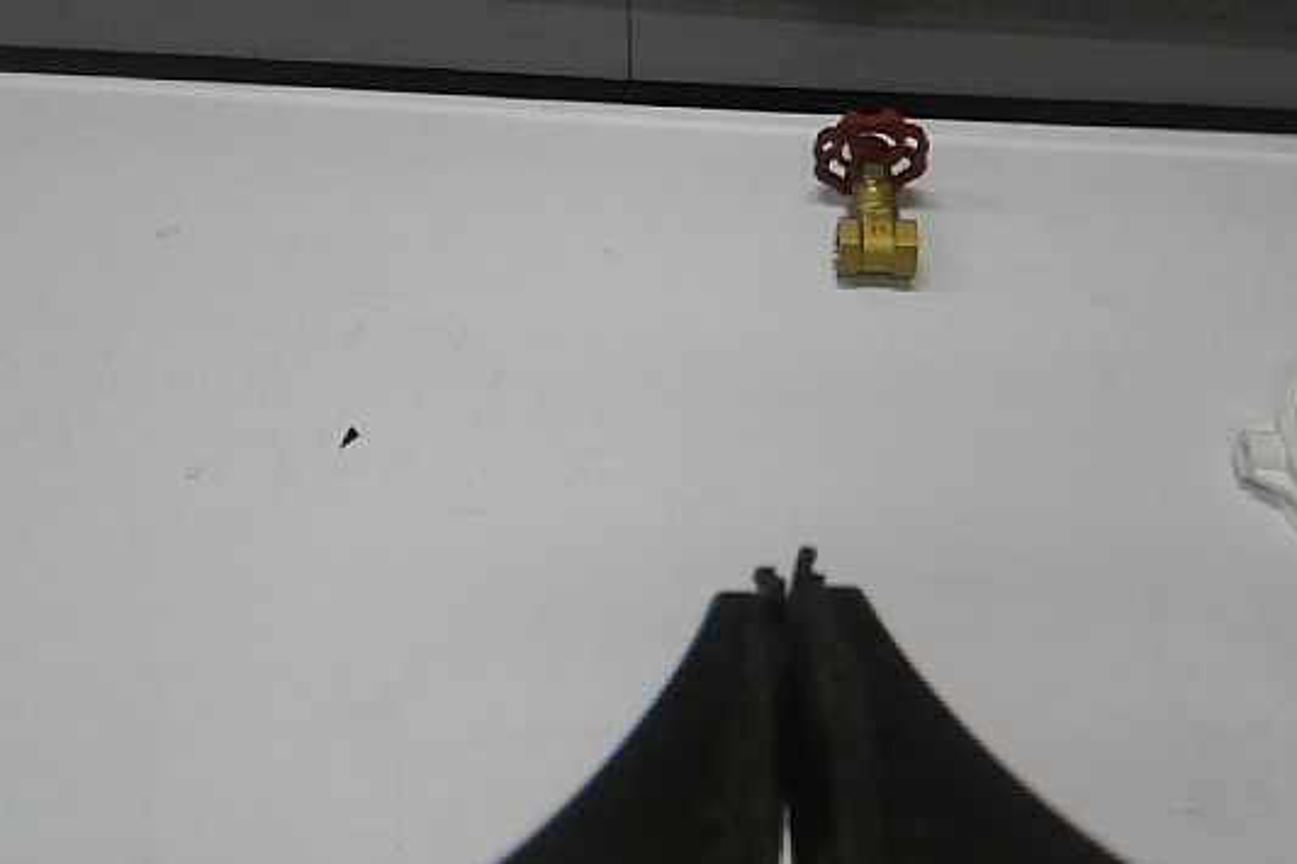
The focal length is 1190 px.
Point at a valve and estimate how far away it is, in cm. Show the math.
Location: (867, 154)
Edge pixels: (865, 282), (872, 112)
Span in pixels = sqrt((872 - 865)**2 + (282 - 112)**2) = 170 px
Real span ~ 7.5 cm
Distance from the camera = focal length * real span / span in pixels = 1190 * 7.5 / 170 = 52.5 cm
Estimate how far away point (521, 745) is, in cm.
35.1
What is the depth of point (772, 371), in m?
0.469
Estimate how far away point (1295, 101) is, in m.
0.602
